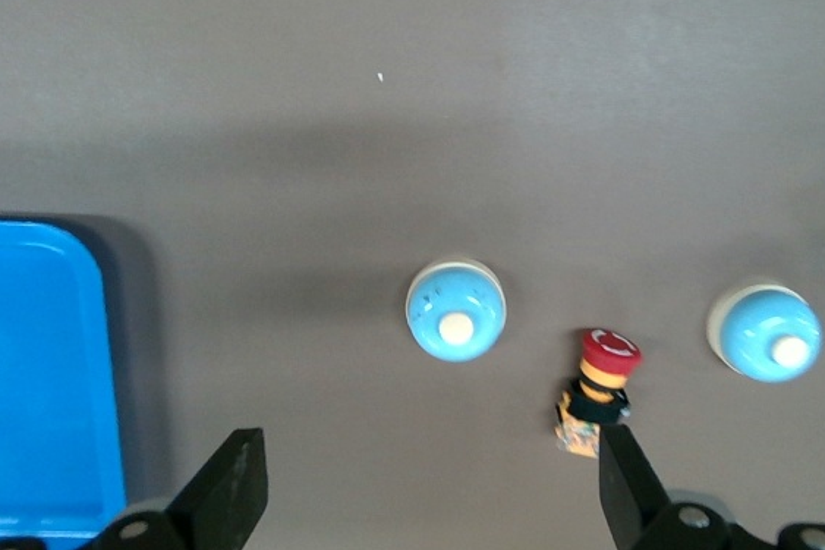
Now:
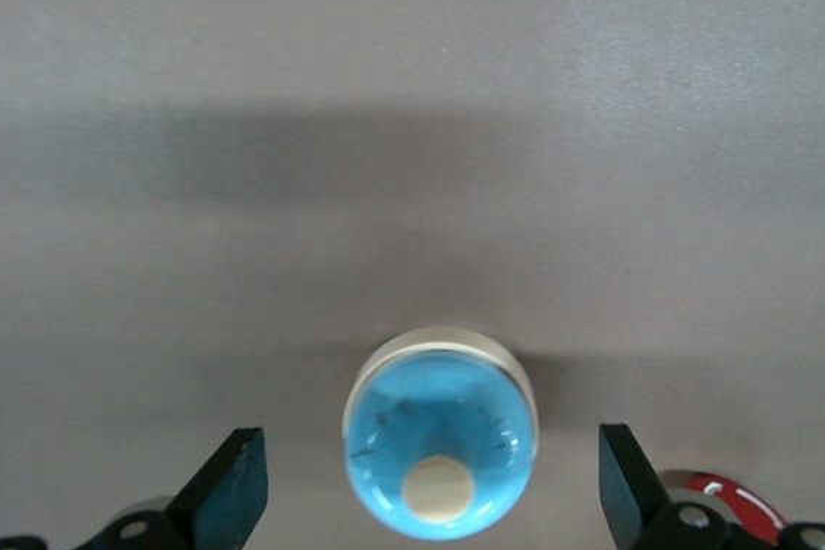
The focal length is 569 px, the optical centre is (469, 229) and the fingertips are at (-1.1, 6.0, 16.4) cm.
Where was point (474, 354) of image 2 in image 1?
[473, 269]
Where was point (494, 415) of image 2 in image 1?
[483, 298]
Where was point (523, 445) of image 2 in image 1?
[498, 311]
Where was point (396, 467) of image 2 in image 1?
[435, 319]
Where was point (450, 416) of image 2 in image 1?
[461, 296]
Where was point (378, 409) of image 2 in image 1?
[425, 294]
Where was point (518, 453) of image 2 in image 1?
[495, 315]
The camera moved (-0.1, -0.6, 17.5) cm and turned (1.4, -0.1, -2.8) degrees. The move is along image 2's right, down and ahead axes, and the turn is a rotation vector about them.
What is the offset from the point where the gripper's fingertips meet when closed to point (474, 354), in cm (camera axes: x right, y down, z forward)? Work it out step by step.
In image 1: (473, 269)
Lens distortion: small
Without the rotation = (473, 269) rotated by (-1.4, 0.1, 2.8) degrees = (472, 283)
Parallax in y = 283 - 354 = -71 px
Pixels from centre = 283 - 229 = 54 px
Depth = (focal length * move down - pixels from centre * move ahead) / parallax = (569 * (-0.6) - 54 * 17.5) / (-71) = (-341.4 - 945) / (-71) = -1286.4 / (-71) = 18.1 cm
Right of the camera = (x - centre x) * depth / focal length = (474 - 469) * 18.1 / 569 = 0.2 cm
Down from the camera = (y - centre y) * depth / focal length = (354 - 229) * 18.1 / 569 = 4.0 cm
From the fingertips = (right, down, depth) - fingertips = (0.2, 4.0, 18.1) - (-1.1, 6.0, 16.4) = (1.3, -2.0, 1.7) cm
Between the fingers? no
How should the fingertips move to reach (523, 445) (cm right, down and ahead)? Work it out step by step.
In image 1: (498, 311)
Lens distortion: small
Without the rotation = (498, 311) rotated by (-1.4, 0.1, 2.8) degrees = (495, 327)
Parallax in y = 327 - 445 = -118 px
Pixels from centre = 327 - 229 = 98 px
Depth = (focal length * move down - pixels from centre * move ahead) / parallax = (569 * (-0.6) - 98 * 17.5) / (-118) = (-341.4 - 1715) / (-118) = -2056.4 / (-118) = 17.4 cm
Right of the camera = (x - centre x) * depth / focal length = (523 - 469) * 17.4 / 569 = 1.7 cm
Down from the camera = (y - centre y) * depth / focal length = (445 - 229) * 17.4 / 569 = 6.6 cm
From the fingertips = (right, down, depth) - fingertips = (1.7, 6.6, 17.4) - (-1.1, 6.0, 16.4) = (2.8, 0.6, 1.0) cm
Between the fingers? maybe
